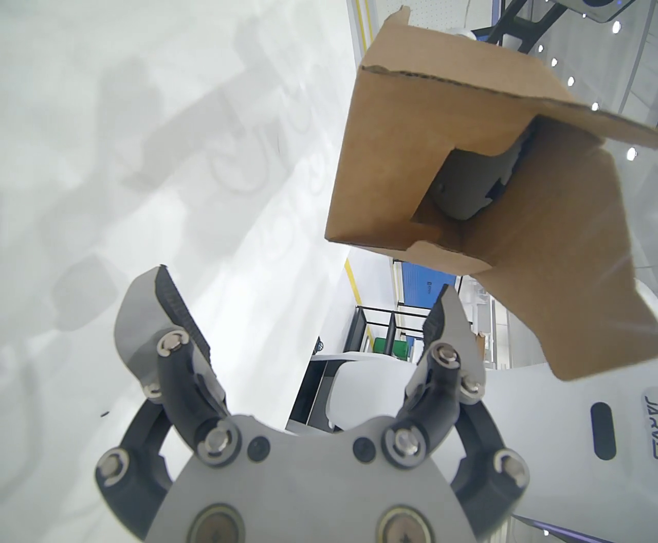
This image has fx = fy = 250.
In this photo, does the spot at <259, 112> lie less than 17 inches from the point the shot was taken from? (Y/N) Y
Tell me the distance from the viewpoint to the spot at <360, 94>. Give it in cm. Around 7.6 centimeters.
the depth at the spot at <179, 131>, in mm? 166 millimeters or so.
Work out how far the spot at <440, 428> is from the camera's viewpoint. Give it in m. 0.063 meters from the camera.
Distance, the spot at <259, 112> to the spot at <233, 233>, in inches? That's roughly 4.9 inches.
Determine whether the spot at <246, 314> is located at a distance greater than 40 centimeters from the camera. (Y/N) N
